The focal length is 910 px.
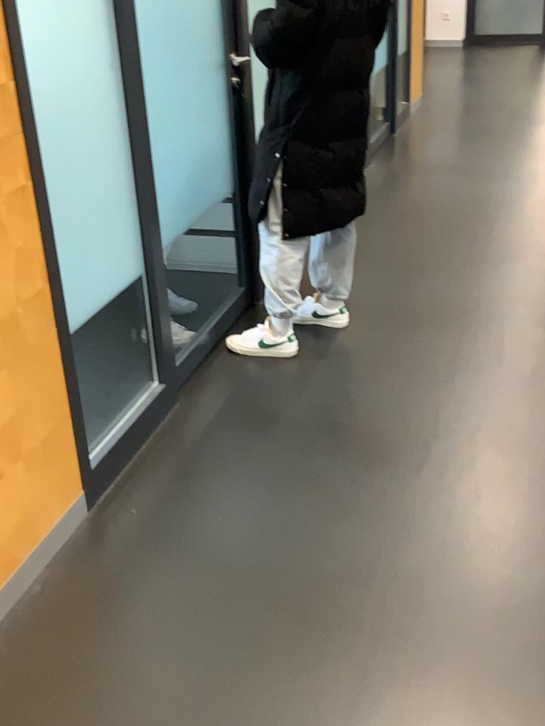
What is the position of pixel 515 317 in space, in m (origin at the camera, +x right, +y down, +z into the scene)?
(0.96, -0.18, 3.60)

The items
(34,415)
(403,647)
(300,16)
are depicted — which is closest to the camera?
(403,647)

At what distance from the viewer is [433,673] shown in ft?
6.49

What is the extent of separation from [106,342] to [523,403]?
159 cm

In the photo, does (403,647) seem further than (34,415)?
No

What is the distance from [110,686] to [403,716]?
0.62 metres

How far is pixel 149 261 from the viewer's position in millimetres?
2812

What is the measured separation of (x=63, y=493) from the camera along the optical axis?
2.48 metres

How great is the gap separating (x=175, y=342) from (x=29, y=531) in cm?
119

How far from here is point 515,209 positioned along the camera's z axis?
15.7 feet

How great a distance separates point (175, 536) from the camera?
2.46m

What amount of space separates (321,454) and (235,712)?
101 centimetres

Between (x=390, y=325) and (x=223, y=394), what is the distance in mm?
812

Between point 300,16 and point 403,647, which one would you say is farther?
point 300,16

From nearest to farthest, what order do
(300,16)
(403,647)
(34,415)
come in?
(403,647), (34,415), (300,16)

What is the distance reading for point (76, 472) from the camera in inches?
100

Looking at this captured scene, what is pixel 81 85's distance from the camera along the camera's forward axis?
96.4 inches

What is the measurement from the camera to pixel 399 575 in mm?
2274

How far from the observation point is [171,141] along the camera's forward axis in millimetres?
3730

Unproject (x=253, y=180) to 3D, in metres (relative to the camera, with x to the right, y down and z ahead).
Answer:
(-0.07, -0.69, 3.39)

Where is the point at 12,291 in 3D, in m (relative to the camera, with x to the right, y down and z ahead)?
(-0.61, -0.17, 2.15)

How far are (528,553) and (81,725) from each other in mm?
1144
